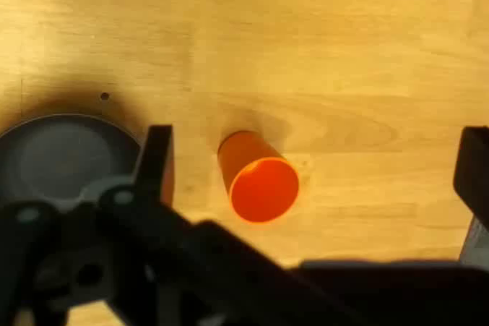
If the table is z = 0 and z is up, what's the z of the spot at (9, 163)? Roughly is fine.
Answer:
15 mm.
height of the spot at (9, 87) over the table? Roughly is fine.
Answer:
0 mm.
